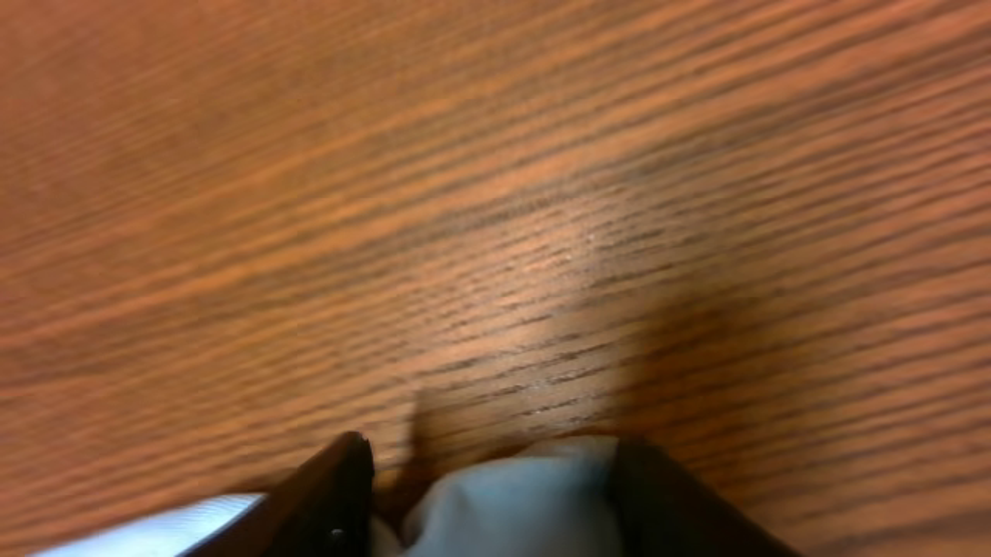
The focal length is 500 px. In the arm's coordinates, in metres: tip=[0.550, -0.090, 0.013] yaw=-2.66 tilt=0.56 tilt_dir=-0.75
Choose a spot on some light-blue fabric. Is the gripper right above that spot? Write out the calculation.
Light-blue fabric: pixel (521, 508)
Spot straight below the gripper: (506, 440)
Offset right in the picture ≈ 0.004 m
Offset up in the picture ≈ -0.012 m
Picture right, in the arm's axes = (cos(yaw), sin(yaw)) = (cos(-2.66), sin(-2.66)) = (-0.886, -0.463)
Picture up, in the arm's axes = (-sin(yaw), cos(yaw)) = (0.463, -0.886)
Move = offset right × picture right + offset up × picture up = 0.004 × (-0.886, -0.463) + (-0.012) × (0.463, -0.886) = (-0.009, 0.009) m
New position = tip + move = (0.550, -0.090) + (-0.009, 0.009) = (0.541, -0.081) m
Length of the move = √((-0.009)² + 0.009²) = 0.013 m
Lined up (within 0.02 m)? 0.013 < 0.02, so yes
